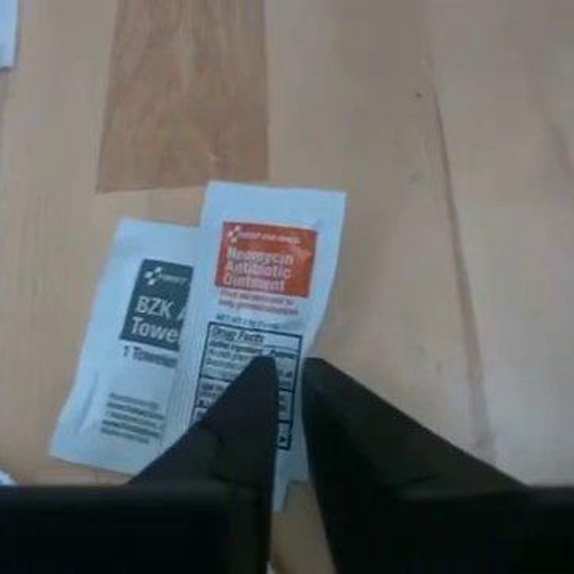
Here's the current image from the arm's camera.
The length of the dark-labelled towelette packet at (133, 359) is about 5.1 cm.
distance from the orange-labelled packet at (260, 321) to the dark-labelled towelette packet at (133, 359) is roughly 2.7 cm
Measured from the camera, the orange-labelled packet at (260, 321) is 10.2 cm away.
